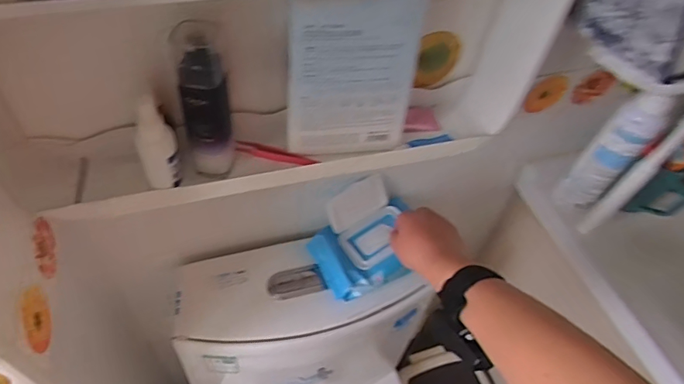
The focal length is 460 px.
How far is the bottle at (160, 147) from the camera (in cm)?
41.5
